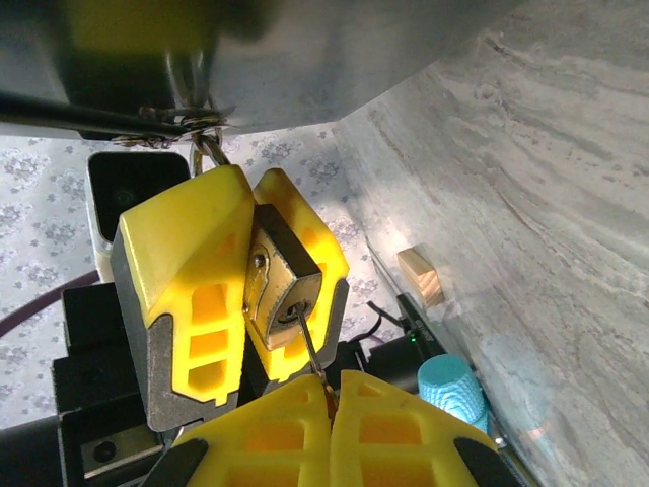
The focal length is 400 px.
Q: How far back from the lens is pixel (39, 179) (metres)? Tell me briefly.
A: Looks like 0.635 meters.
Q: depth from camera for pixel (179, 423)
(in metres) Tell me briefly.
A: Roughly 0.107 meters from the viewpoint.
Q: How far are pixel (39, 179) and pixel (224, 409) from each other (metres)? Tell me briefly.
A: Roughly 0.699 meters.
Q: Tell me if pixel (515, 271) is nearer to the camera than 0.4 meters.
A: Yep.
Q: Can you estimate how far pixel (225, 245) is from pixel (581, 96) (metres)? Tell me briefly.
A: About 0.092 meters apart.
Q: How far apart are pixel (179, 423) and pixel (162, 245) in real space, point to point (metres)? Tell me briefly.
A: Somewhere around 0.051 meters.
Q: Please report the distance between the lens and pixel (224, 409). (in metres) Tell me briefly.
A: The camera is 0.111 meters from pixel (224, 409).
